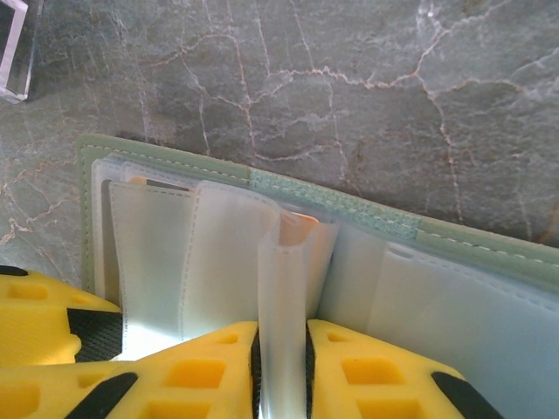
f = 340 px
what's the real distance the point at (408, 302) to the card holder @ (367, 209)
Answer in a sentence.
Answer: Going straight from the point at (408, 302) to the card holder @ (367, 209) covers 23 millimeters.
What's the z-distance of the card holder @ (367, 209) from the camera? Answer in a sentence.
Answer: Measured from the camera, the card holder @ (367, 209) is 79 millimeters away.
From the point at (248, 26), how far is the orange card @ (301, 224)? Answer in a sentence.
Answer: The actual distance between the point at (248, 26) and the orange card @ (301, 224) is close to 50 millimeters.
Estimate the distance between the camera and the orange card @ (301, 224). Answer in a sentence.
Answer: The estimated depth of the orange card @ (301, 224) from the camera is 82 millimeters.
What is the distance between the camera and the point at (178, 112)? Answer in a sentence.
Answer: The distance between the camera and the point at (178, 112) comes out to 96 millimeters.
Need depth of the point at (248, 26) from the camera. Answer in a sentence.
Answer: The distance between the camera and the point at (248, 26) comes out to 82 millimeters.
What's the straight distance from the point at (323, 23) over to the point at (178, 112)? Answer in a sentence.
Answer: From the point at (323, 23) to the point at (178, 112) it is 46 millimeters.
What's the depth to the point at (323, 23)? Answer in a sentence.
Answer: The point at (323, 23) is at a depth of 75 millimeters.
